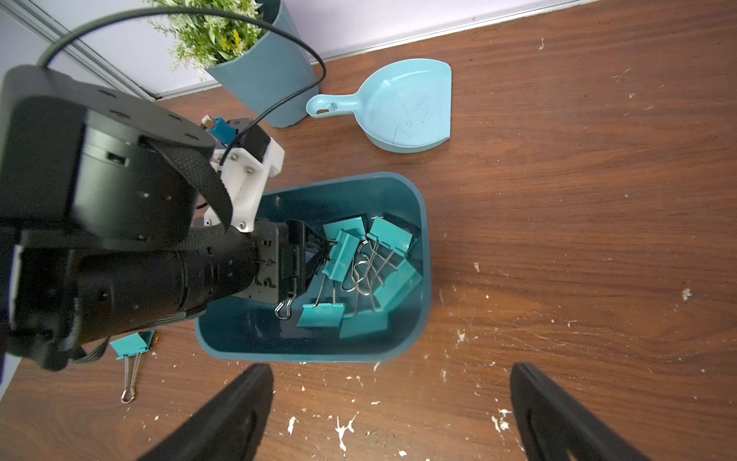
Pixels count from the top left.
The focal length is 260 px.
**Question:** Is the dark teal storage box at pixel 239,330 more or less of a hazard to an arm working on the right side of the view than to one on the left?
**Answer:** less

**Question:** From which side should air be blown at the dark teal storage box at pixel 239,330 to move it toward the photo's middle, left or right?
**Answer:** left

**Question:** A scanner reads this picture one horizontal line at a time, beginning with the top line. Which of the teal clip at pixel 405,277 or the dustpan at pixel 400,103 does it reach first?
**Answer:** the dustpan

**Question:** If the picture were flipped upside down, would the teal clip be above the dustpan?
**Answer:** yes

